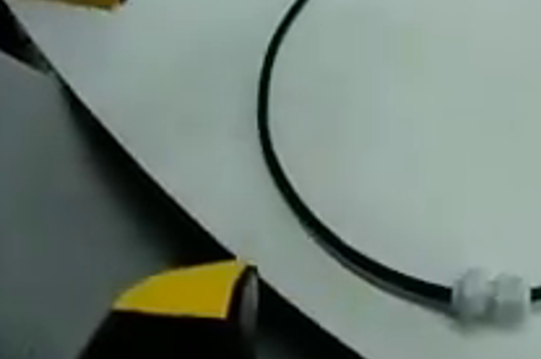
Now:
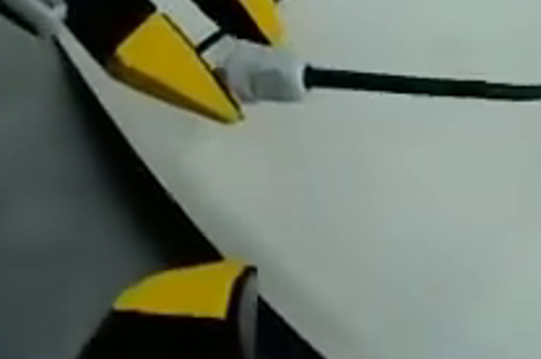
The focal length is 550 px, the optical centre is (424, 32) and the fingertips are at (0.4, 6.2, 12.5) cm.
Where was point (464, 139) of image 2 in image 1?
[469, 122]
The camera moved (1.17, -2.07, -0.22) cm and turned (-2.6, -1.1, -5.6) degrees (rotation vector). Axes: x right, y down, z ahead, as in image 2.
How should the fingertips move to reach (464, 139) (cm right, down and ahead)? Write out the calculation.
Same point in image 1: (469, 122)
Lens distortion: small
Without the rotation = (469, 122) rotated by (2.6, 1.1, 5.6) degrees = (472, 101)
Disparity in y = 101 - 139 = -38 px
Pixels from centre = 101 - 32 = 69 px
Depth = (focal length * move down - pixels from centre * move ahead) / disparity = (550 * (-2.07) - 69 * (-0.22)) / (-38) = (-1138.5 - (-15.18)) / (-38) = -1123.32 / (-38) = 29.6 cm
Right of the camera = (x - centre x) * depth / focal length = (464 - 424) * 29.6 / 550 = 2.2 cm
Down from the camera = (y - centre y) * depth / focal length = (139 - 32) * 29.6 / 550 = 5.8 cm
From the fingertips = (right, down, depth) - fingertips = (2.2, 5.8, 29.6) - (0.4, 6.2, 12.5) = (1.8, -0.4, 17.1) cm
Between the fingers? no
